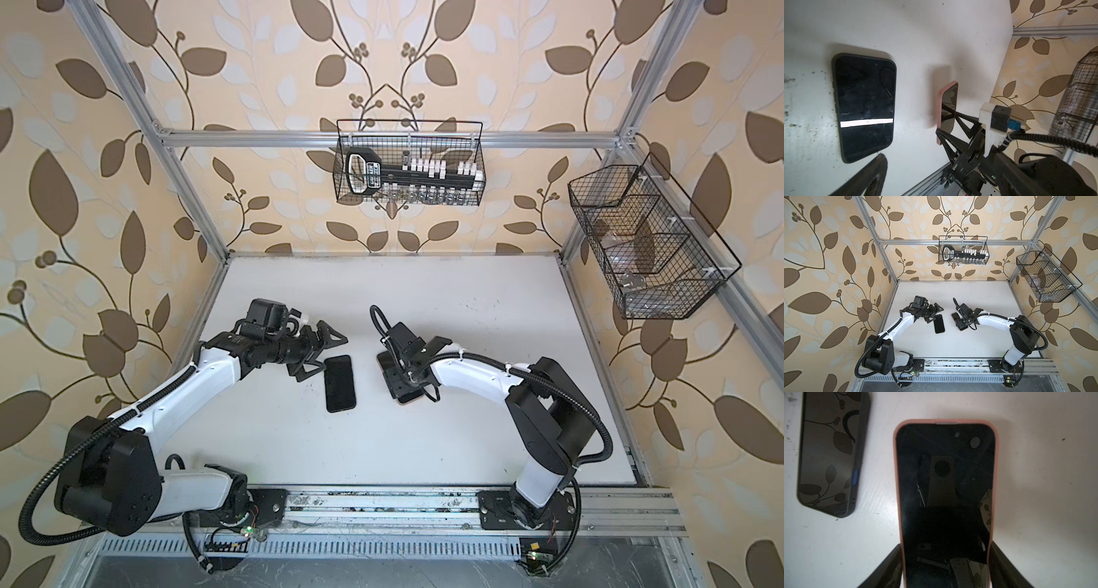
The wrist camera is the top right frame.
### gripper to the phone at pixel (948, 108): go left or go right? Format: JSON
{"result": "right"}

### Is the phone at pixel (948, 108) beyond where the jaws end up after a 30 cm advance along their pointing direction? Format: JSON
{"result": false}

